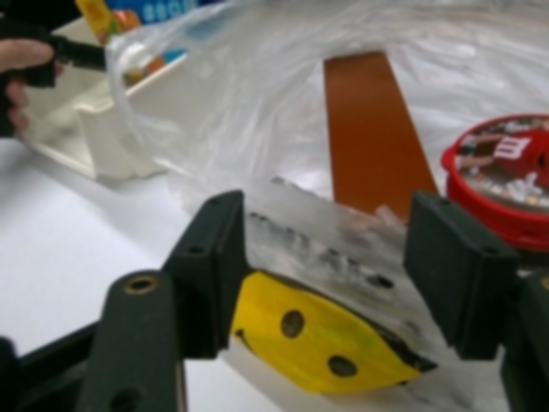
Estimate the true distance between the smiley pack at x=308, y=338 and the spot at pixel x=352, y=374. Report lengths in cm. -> 2.2 cm
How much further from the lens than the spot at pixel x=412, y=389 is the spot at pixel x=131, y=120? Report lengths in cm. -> 7.7 cm
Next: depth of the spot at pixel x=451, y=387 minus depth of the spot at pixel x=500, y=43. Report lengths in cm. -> -8.7 cm
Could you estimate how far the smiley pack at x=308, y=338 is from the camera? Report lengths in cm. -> 15.3 cm
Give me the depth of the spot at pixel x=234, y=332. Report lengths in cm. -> 17.9 cm
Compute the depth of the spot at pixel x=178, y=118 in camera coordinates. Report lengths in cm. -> 31.4 cm
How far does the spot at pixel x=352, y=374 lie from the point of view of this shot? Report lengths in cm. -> 14.3 cm
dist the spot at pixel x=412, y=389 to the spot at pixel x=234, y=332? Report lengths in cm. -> 8.3 cm
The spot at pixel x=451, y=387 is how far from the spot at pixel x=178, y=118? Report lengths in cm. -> 26.9 cm
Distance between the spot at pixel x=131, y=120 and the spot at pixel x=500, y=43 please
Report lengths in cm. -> 23.4 cm
